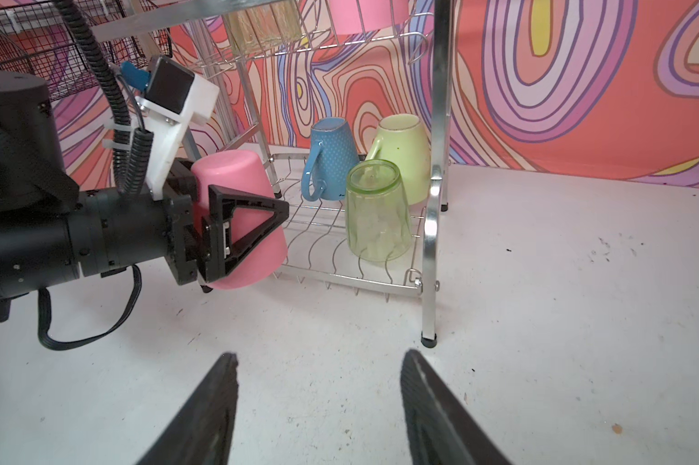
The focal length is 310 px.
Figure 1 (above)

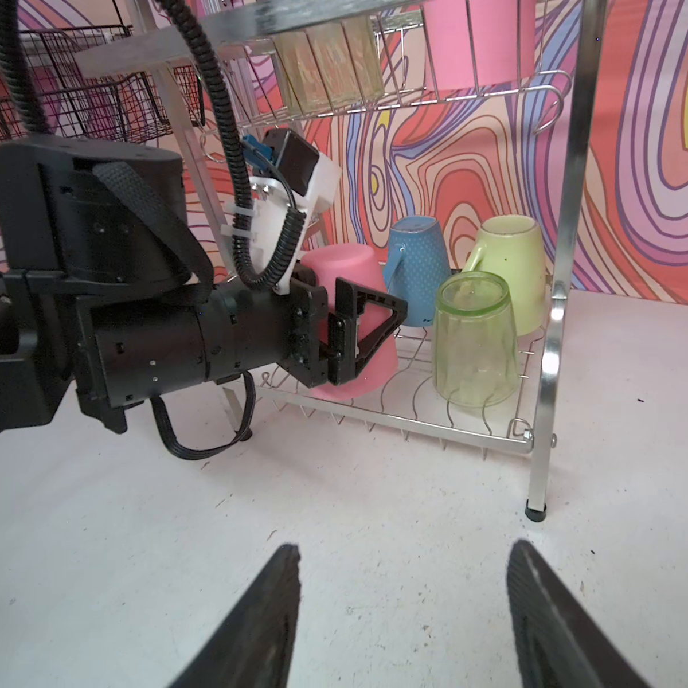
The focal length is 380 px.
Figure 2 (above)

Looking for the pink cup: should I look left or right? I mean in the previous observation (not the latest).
left

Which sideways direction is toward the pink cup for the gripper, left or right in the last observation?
right

